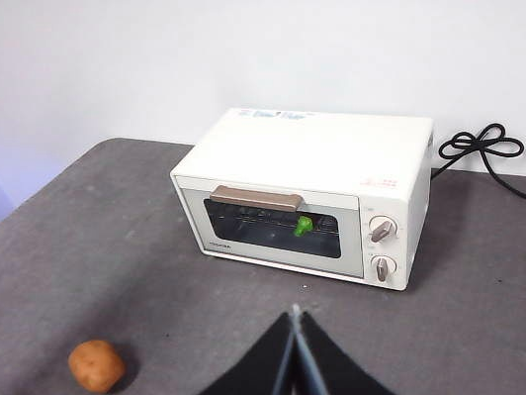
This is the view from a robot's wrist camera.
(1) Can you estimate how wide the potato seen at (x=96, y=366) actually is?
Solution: 78 millimetres
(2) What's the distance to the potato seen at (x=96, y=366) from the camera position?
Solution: 616 millimetres
